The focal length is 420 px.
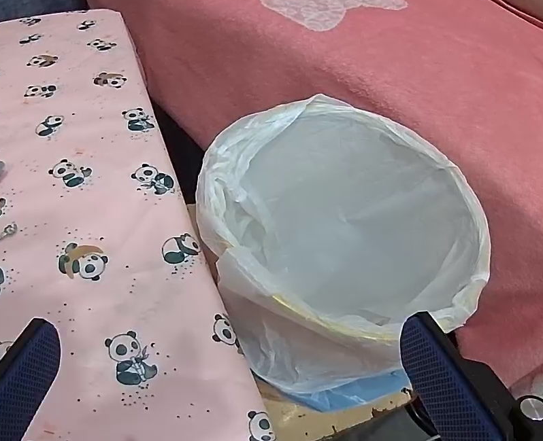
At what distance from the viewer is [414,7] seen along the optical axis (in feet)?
1.975

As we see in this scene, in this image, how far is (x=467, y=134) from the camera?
0.392m

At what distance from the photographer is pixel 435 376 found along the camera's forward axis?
0.302ft

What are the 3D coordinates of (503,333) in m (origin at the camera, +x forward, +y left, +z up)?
(0.417, -0.266, -0.128)

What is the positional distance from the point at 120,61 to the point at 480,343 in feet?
1.729

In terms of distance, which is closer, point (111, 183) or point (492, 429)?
point (492, 429)

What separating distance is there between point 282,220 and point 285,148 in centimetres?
11.4

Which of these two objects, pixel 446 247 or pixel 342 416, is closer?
pixel 446 247

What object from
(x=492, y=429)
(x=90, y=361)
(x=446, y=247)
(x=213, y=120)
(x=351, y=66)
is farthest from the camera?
(x=213, y=120)

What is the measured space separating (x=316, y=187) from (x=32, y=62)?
0.359 m

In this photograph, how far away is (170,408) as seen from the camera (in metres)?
0.216

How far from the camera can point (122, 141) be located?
0.344 meters

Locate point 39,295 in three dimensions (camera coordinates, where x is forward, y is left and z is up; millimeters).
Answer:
(242, 150, -50)

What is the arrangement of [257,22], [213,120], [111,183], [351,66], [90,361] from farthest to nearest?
[213,120], [257,22], [351,66], [111,183], [90,361]

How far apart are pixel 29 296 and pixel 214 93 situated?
400 mm

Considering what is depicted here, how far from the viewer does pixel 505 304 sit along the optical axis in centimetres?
40.7

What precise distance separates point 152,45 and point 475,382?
653mm

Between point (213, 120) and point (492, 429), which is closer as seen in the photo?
point (492, 429)

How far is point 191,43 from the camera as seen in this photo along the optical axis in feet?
1.781

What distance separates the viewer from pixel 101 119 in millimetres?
359

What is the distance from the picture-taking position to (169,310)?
0.837ft

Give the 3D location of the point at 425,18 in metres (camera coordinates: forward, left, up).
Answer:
(0.575, -0.246, 0.310)

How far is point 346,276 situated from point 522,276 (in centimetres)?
21.6
